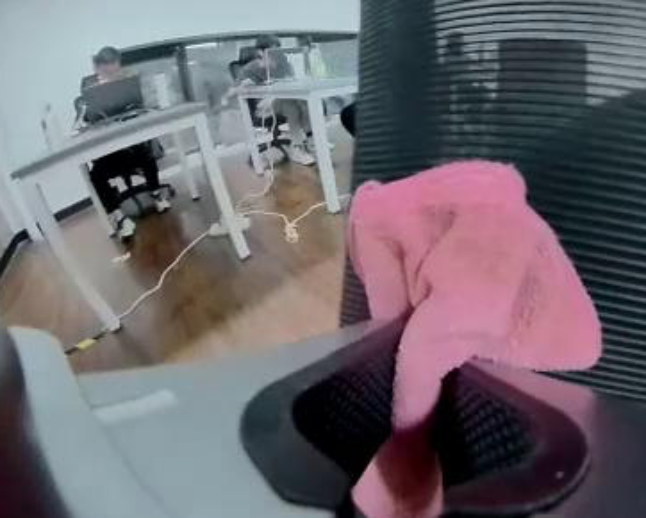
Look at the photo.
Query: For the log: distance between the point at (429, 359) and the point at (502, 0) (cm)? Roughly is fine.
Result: Close to 15 cm.
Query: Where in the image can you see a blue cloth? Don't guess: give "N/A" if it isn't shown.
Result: N/A
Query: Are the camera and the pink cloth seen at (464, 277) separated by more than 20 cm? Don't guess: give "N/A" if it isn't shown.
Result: no
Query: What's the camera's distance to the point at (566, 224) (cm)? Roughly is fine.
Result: Approximately 7 cm.
